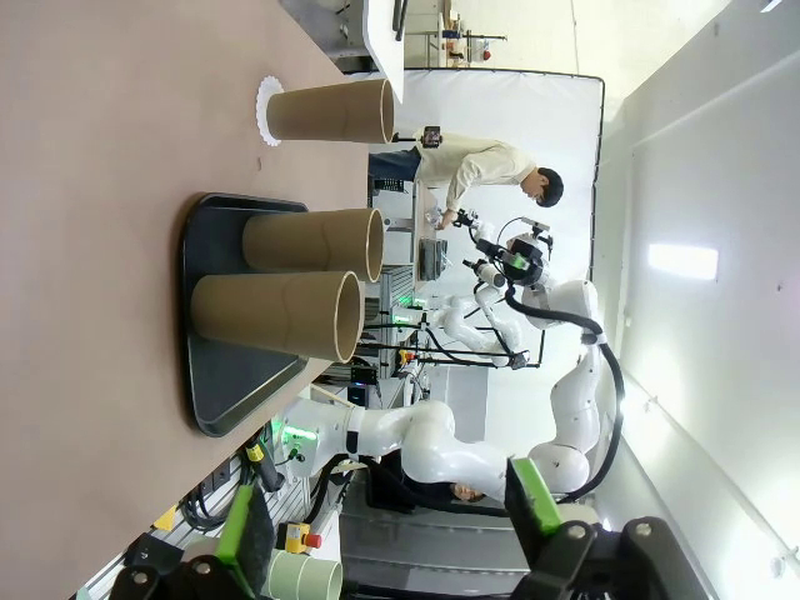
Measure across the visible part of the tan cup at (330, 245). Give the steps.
True size ~ 16.9 cm
Opposite edges: (243, 245), (383, 245)
Size in the image = 383 - 243 = 140 px
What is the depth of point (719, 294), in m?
2.101
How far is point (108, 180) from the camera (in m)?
0.292
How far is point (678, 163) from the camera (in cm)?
262.2
